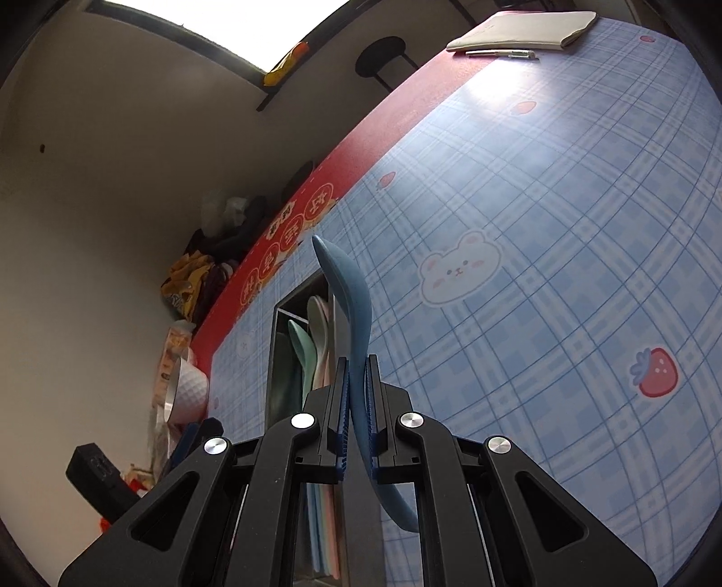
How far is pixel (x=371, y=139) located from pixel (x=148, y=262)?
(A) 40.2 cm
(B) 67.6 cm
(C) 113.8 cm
C
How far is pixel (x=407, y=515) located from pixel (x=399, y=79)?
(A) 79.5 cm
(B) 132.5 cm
B
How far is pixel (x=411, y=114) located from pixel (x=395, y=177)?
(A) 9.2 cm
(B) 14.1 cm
B
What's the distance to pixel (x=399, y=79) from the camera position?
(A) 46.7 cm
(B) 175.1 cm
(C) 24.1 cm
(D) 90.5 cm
D
